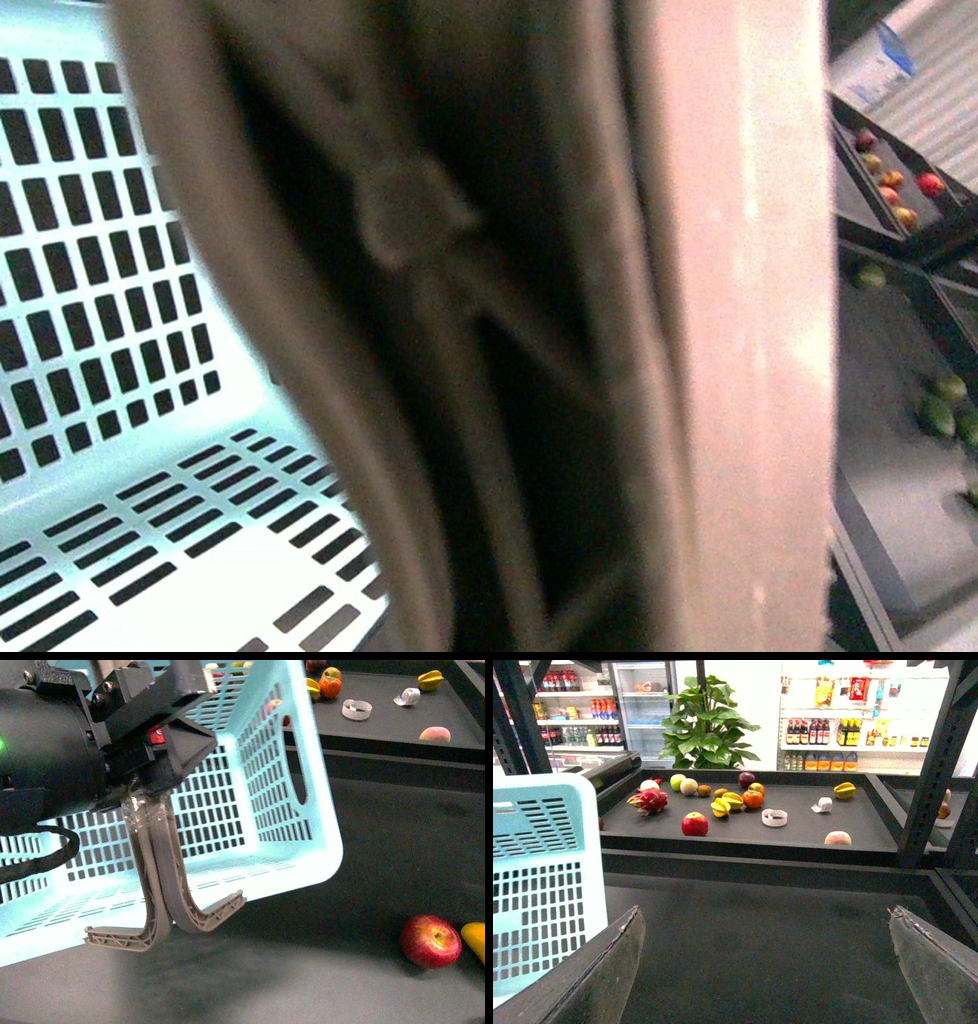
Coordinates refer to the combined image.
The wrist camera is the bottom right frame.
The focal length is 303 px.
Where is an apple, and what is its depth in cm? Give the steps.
Position in the image: (695, 823)
Opposite edges: (681, 824), (708, 824)
Span in pixels = 708 - 681 = 27 px
Actual span: about 9.4 cm
Distance = focal length * actual span / span in pixels = 303 * 9.4 / 27 = 105.5 cm
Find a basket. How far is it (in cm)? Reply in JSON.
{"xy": [546, 880], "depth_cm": 46.1}
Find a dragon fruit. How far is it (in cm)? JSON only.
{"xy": [648, 800], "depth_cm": 120.8}
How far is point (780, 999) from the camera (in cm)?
54.1
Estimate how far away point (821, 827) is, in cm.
111.4
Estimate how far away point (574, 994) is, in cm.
6.4
